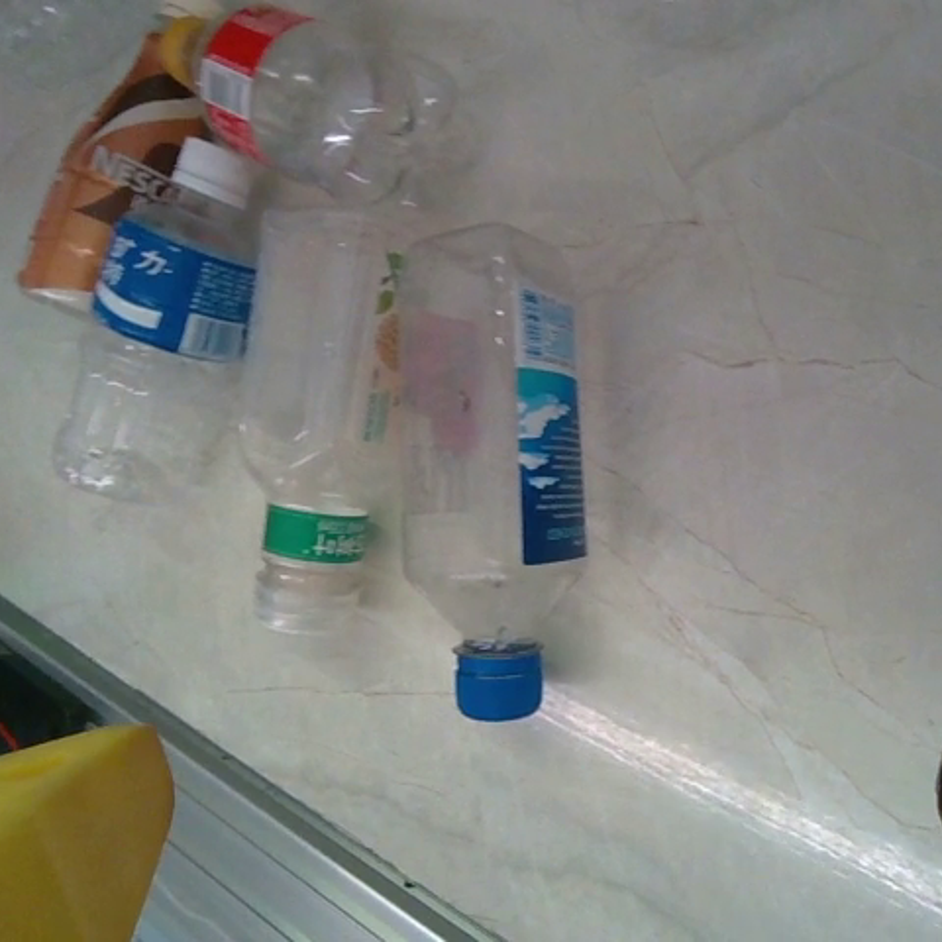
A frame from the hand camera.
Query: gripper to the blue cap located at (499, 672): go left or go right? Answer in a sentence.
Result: To line up with the blue cap located at (499, 672), the gripper must shift left.
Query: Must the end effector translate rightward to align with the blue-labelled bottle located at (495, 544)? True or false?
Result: false
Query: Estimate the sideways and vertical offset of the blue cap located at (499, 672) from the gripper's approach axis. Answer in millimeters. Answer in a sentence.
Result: The sideways and vertical offset from the gripper's axis to the blue cap located at (499, 672) is 16 mm left and 99 mm down.
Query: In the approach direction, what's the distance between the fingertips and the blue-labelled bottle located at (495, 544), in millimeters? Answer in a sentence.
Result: For the fingertips to be even with the blue-labelled bottle located at (495, 544), the arm must advance 139 mm.
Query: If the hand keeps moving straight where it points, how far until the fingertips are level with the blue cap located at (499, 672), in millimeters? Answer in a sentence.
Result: Ignoring sideways offset, the blue cap located at (499, 672) is ahead of the fingertips along the gripper's pointing direction by 132 mm.
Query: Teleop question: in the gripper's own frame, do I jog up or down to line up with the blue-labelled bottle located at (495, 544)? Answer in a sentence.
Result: For pointing at the blue-labelled bottle located at (495, 544), the required vertical shift in the gripper's own frame is down.
